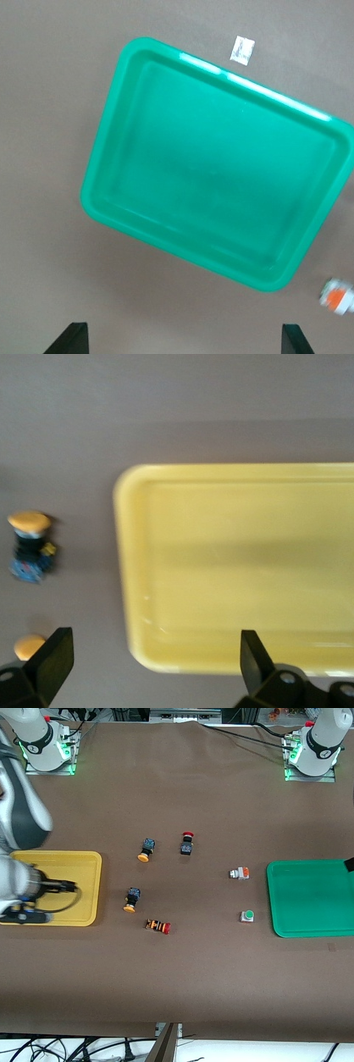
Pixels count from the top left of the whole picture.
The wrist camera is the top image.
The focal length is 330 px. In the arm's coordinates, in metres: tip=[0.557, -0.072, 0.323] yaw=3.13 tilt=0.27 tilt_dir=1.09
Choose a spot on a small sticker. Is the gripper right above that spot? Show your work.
Small sticker: pixel (243, 50)
Where the gripper would land: (228, 175)
Offset right in the picture: about 0.019 m
Offset up in the picture: about 0.166 m
Picture right, in the arm's axes = (cos(yaw), sin(yaw)) = (cos(3.13), sin(3.13)) = (-1.000, 0.012)
Picture up, in the arm's axes = (-sin(yaw), cos(yaw)) = (-0.012, -1.000)
Move = offset right * picture right + offset up * picture up = 0.019 * (-1.000, 0.012) + 0.166 * (-0.012, -1.000) = (-0.021, -0.166) m
Goal = tip + move = (0.557, -0.072) + (-0.021, -0.166) = (0.536, -0.238) m
Distance to move = sqrt((-0.021)^2 + (-0.166)^2) = 0.167 m
Lined up (within 0.02 m)? 0.167 >= 0.02, so no
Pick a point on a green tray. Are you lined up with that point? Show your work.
Green tray: pixel (217, 199)
Where the gripper would land: (228, 175)
Offset right in the picture: about -0.016 m
Offset up in the picture: about -0.036 m
Picture right, in the arm's axes = (cos(yaw), sin(yaw)) = (cos(3.13), sin(3.13)) = (-1.000, 0.012)
Picture up, in the arm's axes = (-sin(yaw), cos(yaw)) = (-0.012, -1.000)
Move = offset right * picture right + offset up * picture up = -0.016 * (-1.000, 0.012) + (-0.036) * (-0.012, -1.000) = (0.016, 0.036) m
Goal = tip + move = (0.557, -0.072) + (0.016, 0.036) = (0.573, -0.036) m
Distance to move = sqrt(0.016^2 + 0.036^2) = 0.039 m
Lined up (within 0.02 m)? 0.039 >= 0.02, so no
